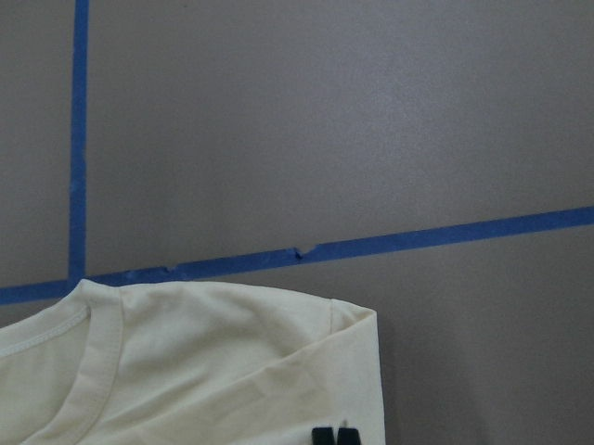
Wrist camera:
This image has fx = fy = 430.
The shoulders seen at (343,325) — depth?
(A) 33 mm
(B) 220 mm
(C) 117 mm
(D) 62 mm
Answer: (B)
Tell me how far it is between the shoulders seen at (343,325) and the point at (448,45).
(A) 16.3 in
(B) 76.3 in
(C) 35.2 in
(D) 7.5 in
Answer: (D)
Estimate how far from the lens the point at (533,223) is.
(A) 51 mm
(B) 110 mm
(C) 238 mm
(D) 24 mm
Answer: (C)
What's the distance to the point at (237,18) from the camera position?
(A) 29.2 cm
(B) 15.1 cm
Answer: (A)
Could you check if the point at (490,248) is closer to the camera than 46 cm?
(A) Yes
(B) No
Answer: (A)
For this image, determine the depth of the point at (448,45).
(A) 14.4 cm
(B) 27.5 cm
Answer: (B)
